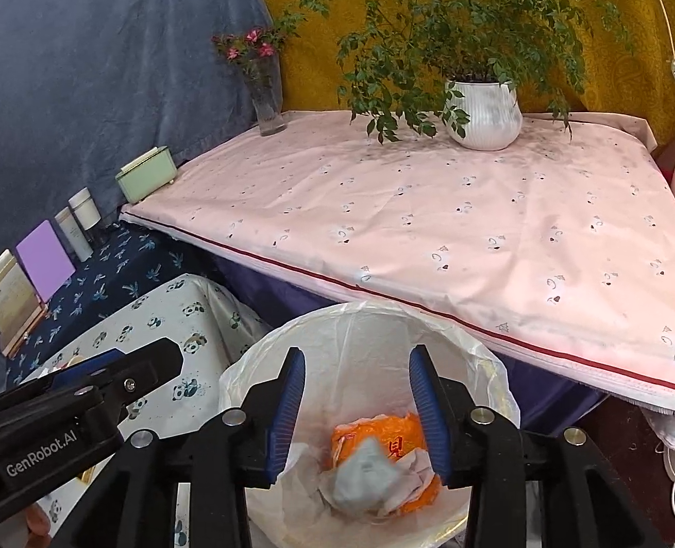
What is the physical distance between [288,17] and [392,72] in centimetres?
20.4

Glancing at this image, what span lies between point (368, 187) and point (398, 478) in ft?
1.39

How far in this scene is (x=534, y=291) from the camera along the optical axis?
25.9cm

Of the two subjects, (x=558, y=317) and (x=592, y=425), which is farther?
(x=592, y=425)

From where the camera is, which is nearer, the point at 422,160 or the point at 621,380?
the point at 621,380

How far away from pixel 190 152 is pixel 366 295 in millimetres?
1036

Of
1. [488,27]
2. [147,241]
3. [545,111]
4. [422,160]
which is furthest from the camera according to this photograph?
[147,241]

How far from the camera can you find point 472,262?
31.1 cm

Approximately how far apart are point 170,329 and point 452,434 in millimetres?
426

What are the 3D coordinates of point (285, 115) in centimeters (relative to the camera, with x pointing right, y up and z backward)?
(-20.9, 61.8, -113.2)

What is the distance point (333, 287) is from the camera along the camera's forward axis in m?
0.36

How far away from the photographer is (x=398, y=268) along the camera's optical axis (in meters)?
0.33

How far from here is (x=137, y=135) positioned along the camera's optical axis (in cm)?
86.9

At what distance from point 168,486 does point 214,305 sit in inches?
19.50

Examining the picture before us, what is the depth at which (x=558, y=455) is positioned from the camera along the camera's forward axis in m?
0.06

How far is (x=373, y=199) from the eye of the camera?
47.2 centimetres

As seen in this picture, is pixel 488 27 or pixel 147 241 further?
pixel 147 241

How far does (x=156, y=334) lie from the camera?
402 mm

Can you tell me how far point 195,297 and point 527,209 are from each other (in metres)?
0.49

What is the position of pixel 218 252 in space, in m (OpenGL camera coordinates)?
(-0.192, 0.035, -0.491)

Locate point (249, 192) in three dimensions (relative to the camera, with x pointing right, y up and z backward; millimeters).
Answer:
(-183, 168, -628)

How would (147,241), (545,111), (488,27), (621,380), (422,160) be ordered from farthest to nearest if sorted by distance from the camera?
(147,241)
(545,111)
(422,160)
(488,27)
(621,380)

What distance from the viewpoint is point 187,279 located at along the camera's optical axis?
0.50 m
